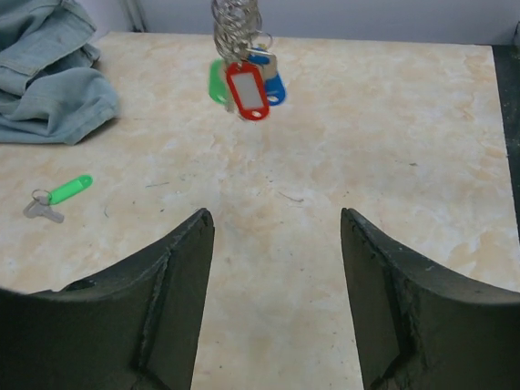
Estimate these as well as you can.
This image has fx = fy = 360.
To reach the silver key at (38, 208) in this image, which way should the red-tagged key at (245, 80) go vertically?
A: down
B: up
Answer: A: down
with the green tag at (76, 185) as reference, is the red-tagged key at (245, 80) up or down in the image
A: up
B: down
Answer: A: up
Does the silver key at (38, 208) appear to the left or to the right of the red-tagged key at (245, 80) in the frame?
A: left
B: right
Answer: A: left
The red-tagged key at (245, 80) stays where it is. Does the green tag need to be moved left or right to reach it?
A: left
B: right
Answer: B: right
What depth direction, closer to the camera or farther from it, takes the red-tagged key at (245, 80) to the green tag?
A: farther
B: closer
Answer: A: farther
